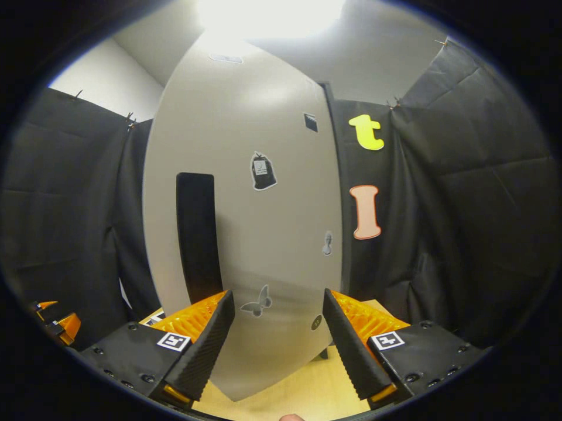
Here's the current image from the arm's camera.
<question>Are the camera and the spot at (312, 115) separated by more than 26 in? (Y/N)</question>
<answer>N</answer>
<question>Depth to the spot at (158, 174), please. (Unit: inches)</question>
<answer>roughly 4.9 in</answer>
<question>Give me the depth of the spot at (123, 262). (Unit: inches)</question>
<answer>roughly 28.2 in</answer>
